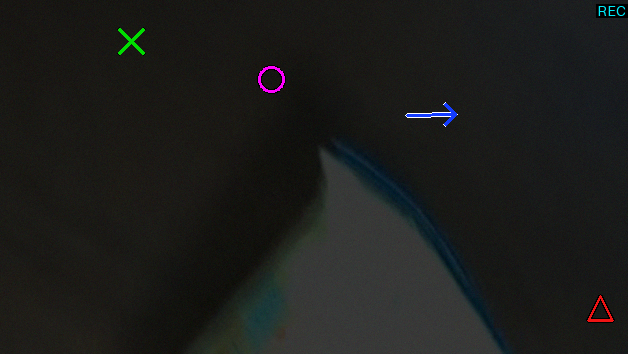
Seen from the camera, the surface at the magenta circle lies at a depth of 307 mm.
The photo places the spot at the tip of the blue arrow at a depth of 340 mm.
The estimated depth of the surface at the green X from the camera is 286 mm.
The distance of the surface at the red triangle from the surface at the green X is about 291 mm.
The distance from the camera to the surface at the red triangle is 357 mm.
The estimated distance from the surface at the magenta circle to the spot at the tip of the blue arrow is 103 mm.
